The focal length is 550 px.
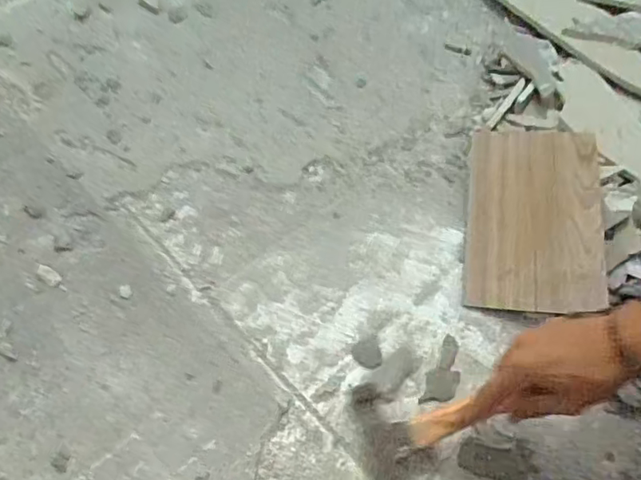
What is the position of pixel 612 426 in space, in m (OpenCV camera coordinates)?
(0.302, 0.193, 0.563)

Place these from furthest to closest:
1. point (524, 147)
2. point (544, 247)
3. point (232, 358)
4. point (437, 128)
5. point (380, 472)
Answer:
point (437, 128)
point (524, 147)
point (544, 247)
point (232, 358)
point (380, 472)

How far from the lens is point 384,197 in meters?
0.717

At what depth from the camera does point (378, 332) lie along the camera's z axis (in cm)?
61.0

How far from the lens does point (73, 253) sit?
0.638 m

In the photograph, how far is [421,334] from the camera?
0.613 metres

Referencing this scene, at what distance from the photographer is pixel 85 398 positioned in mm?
552

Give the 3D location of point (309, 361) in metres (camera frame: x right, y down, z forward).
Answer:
(-0.012, 0.131, 0.588)

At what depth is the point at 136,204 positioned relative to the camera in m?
0.692

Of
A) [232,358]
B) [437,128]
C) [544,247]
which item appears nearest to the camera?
[232,358]

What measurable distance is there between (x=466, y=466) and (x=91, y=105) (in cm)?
67.1

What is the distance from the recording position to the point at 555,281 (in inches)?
25.19

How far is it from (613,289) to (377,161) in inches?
13.07

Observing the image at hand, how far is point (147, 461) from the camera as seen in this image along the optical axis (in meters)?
0.521

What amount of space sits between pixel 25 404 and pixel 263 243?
0.303 m

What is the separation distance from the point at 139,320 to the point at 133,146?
26.0 cm

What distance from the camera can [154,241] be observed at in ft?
2.165

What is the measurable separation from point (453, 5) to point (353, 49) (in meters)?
0.230

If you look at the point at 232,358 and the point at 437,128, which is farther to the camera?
the point at 437,128

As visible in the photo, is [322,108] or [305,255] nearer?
[305,255]

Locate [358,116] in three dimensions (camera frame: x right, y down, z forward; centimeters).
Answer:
(5.6, -18.1, 79.5)

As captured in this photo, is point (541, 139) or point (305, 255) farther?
point (541, 139)

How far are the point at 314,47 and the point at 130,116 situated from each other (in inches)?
12.48
